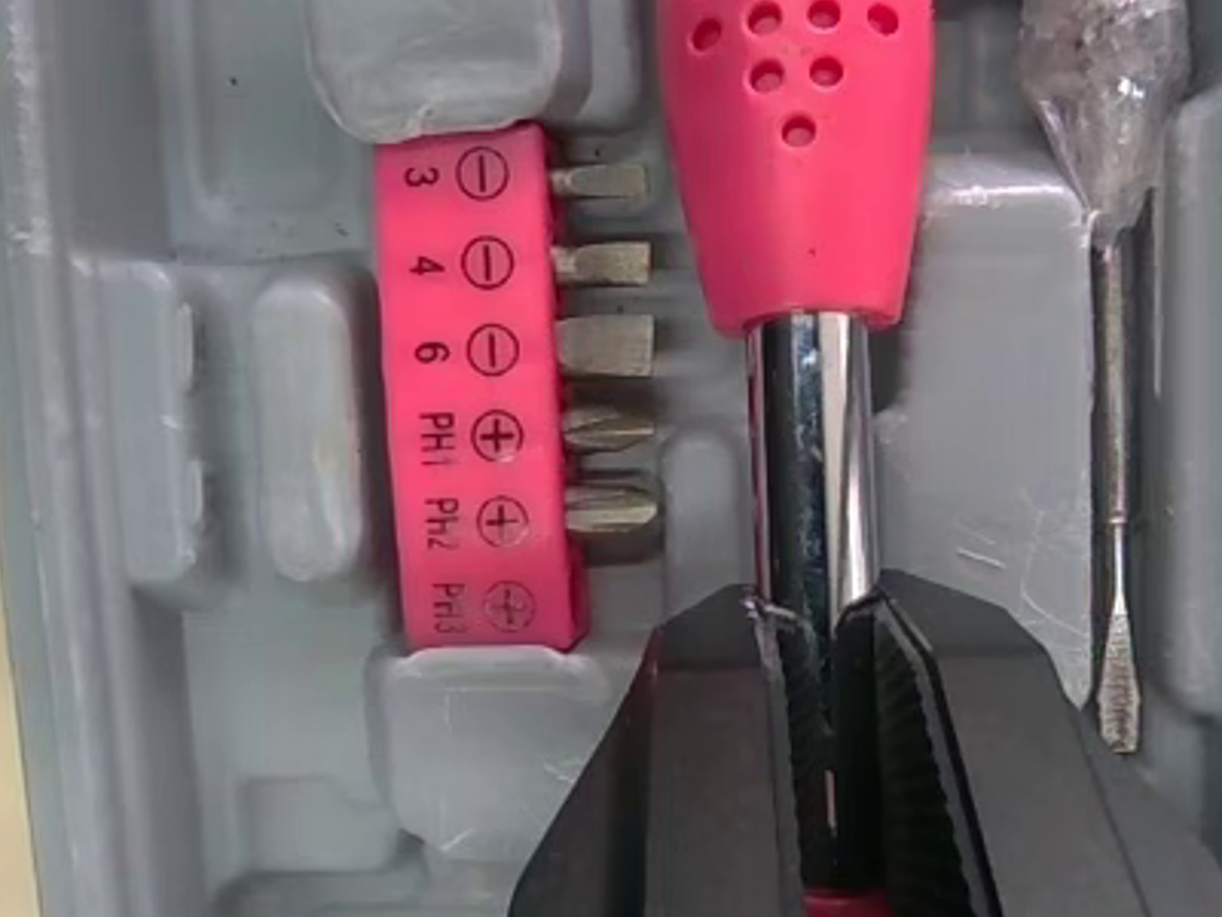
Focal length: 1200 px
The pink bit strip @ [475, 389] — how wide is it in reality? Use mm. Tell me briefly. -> The true width of the pink bit strip @ [475, 389] is 17 millimetres.
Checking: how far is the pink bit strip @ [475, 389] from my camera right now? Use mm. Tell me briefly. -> Looking through the camera, the pink bit strip @ [475, 389] is about 110 millimetres away.
